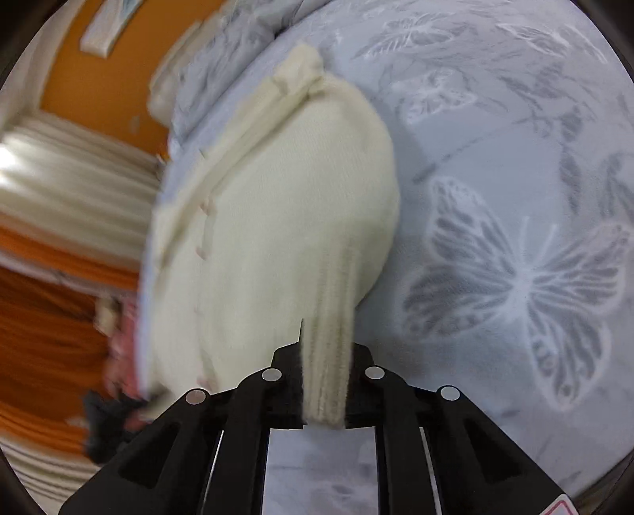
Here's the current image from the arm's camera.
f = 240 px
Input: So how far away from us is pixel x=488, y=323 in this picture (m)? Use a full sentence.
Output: The camera is separated from pixel x=488, y=323 by 0.097 metres.
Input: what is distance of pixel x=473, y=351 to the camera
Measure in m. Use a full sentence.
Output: Pixel x=473, y=351 lies at roughly 0.098 metres from the camera.
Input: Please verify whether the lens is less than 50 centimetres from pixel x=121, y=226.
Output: no
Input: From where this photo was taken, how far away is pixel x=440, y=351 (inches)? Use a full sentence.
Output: The z-distance from the camera to pixel x=440, y=351 is 4.3 inches.
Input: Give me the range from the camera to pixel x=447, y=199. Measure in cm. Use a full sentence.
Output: From the viewpoint of this photo, pixel x=447, y=199 is 12.9 centimetres away.
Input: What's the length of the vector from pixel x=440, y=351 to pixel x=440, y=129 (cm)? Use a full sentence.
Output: A string stretched from pixel x=440, y=351 to pixel x=440, y=129 would measure 15.0 centimetres.
